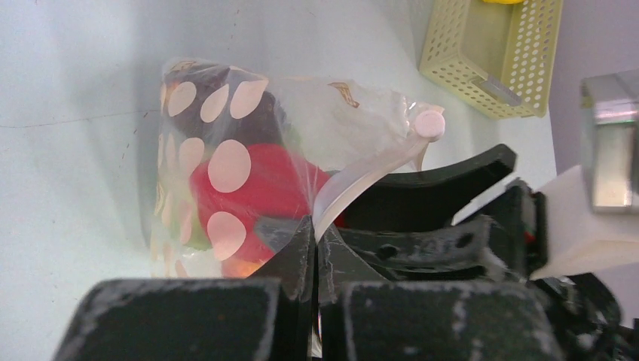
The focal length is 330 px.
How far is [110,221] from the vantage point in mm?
305

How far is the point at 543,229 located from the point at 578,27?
74.7cm

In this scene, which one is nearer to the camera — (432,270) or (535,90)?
(432,270)

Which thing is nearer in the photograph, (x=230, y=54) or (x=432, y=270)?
(x=432, y=270)

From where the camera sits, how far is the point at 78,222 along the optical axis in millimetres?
294

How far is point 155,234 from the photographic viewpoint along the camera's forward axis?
1.022 ft

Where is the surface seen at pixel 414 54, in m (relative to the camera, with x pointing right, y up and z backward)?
(0.141, 0.194, -0.495)

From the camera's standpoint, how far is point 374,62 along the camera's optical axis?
460 millimetres

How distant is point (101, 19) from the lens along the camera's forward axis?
307 millimetres

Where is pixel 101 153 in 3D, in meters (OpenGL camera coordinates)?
(-0.208, 0.026, -0.303)

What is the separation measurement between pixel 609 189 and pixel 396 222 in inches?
4.31

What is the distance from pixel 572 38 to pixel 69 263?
0.911 meters

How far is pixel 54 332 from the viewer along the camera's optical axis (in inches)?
11.13

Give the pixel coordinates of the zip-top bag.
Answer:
(332, 113)

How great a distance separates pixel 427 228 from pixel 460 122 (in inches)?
15.84

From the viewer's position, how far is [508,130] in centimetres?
60.1

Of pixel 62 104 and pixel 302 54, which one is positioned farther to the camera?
pixel 302 54

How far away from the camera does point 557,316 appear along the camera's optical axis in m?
0.149
